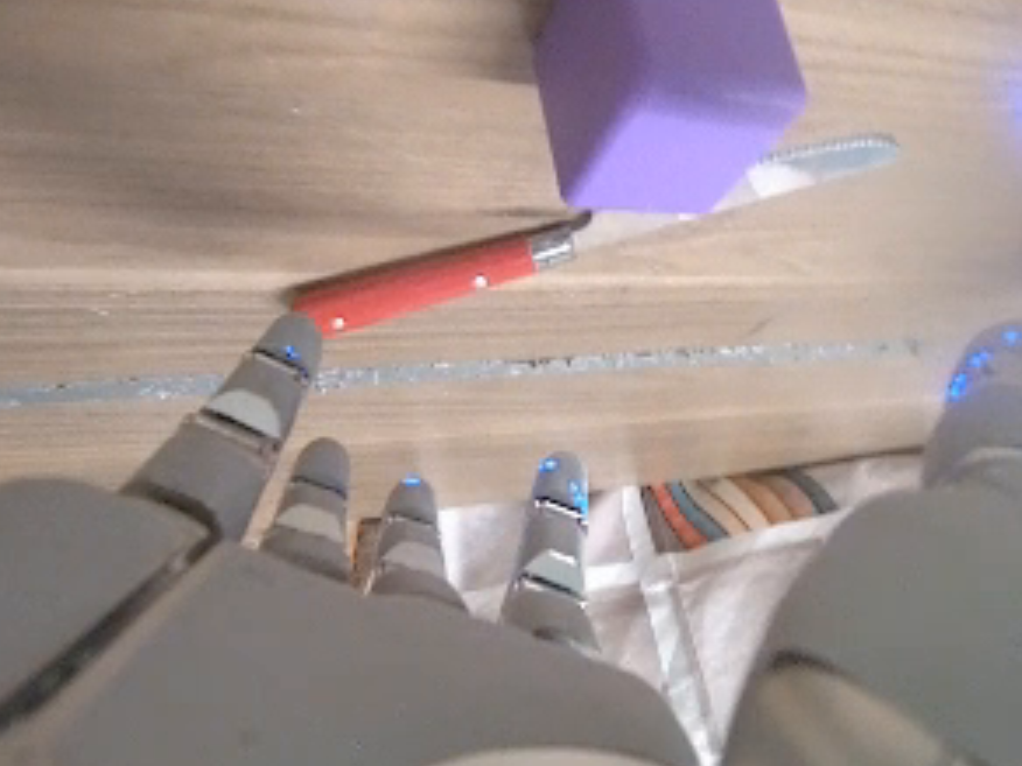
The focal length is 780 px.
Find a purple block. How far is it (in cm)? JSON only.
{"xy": [659, 54], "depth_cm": 14.6}
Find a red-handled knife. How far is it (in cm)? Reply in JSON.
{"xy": [358, 299], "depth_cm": 25.9}
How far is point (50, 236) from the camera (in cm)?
21.5
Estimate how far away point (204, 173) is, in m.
0.203
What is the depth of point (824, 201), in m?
0.282
